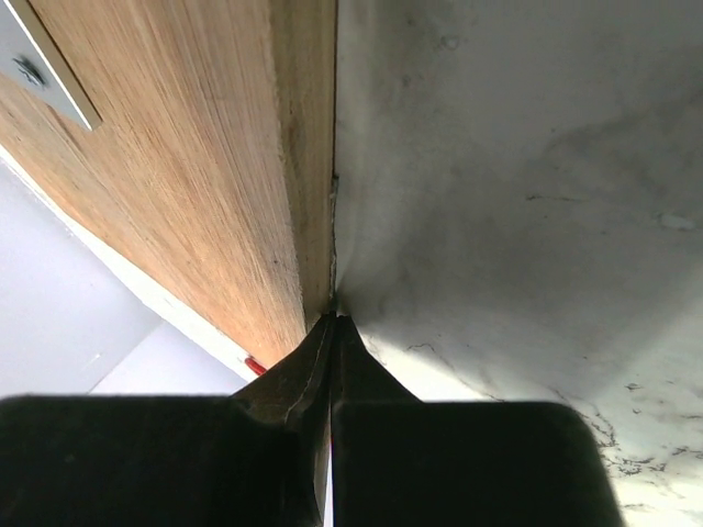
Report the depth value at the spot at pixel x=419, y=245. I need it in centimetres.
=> 8.9 centimetres
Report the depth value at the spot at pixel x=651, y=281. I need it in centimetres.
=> 6.1 centimetres
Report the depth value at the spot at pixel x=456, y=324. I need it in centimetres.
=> 10.5 centimetres
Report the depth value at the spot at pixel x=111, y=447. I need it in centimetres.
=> 3.1 centimetres
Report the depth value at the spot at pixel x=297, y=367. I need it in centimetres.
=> 9.4 centimetres
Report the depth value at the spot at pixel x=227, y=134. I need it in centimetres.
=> 7.7 centimetres
